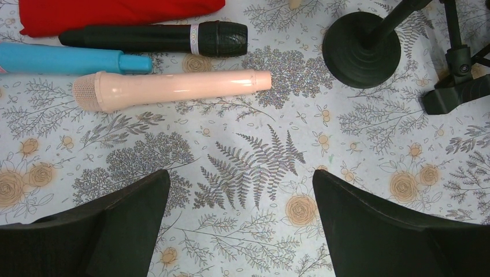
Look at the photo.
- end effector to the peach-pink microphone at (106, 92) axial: 13.8 cm
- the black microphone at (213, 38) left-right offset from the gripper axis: left by 3.8 cm
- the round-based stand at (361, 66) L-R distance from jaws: right by 15.7 cm
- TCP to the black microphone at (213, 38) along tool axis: 20.5 cm
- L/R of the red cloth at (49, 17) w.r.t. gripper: left
